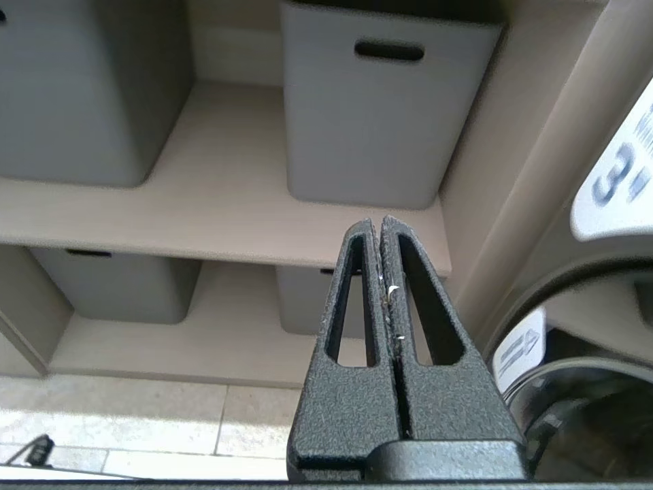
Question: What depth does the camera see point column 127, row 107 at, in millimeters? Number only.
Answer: 589

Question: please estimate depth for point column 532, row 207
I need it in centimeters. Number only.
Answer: 44.5

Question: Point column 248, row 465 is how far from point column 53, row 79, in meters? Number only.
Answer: 0.714

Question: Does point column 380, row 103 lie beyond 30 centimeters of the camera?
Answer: yes

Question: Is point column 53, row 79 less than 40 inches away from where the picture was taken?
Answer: yes

